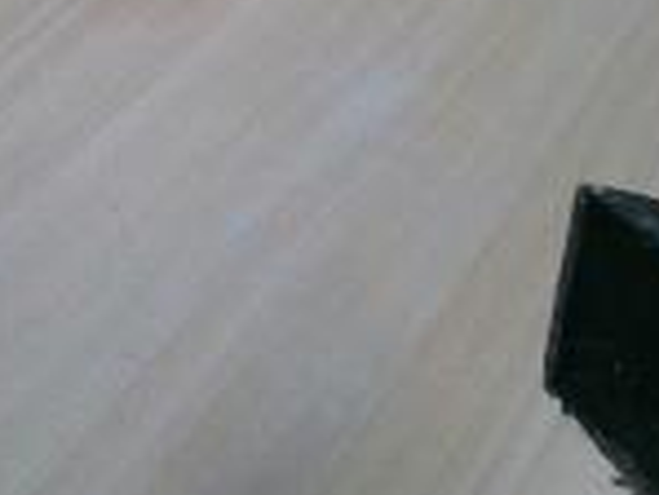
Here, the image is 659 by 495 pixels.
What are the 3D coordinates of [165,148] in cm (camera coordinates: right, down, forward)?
(-3.8, -2.3, 22.0)

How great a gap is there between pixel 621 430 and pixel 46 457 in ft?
0.37

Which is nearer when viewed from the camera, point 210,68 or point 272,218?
point 272,218

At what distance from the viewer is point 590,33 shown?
0.27 meters

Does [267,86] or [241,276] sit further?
[267,86]

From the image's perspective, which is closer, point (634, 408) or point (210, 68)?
point (634, 408)

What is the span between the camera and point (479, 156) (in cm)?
24.1

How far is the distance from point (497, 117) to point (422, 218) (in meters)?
0.04

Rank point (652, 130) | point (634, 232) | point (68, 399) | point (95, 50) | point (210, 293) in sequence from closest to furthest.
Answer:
point (634, 232), point (68, 399), point (210, 293), point (95, 50), point (652, 130)

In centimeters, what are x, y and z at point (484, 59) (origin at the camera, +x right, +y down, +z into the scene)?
(3.8, -4.9, 26.0)

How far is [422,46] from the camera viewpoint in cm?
25.8

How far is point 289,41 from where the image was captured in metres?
0.25

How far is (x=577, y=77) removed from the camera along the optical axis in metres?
0.26

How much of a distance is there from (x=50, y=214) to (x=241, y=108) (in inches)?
2.18

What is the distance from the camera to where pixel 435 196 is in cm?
23.1

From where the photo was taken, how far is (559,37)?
0.887 ft

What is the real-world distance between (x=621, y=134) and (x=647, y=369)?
0.17m

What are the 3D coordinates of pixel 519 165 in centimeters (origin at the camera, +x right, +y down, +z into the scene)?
(4.3, -2.0, 24.2)

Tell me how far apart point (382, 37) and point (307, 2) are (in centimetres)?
2.2

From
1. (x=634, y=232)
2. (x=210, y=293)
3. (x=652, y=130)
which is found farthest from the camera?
(x=652, y=130)

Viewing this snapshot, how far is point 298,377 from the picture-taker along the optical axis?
197mm

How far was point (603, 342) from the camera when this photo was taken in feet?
0.32

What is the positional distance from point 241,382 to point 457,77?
10.5 centimetres
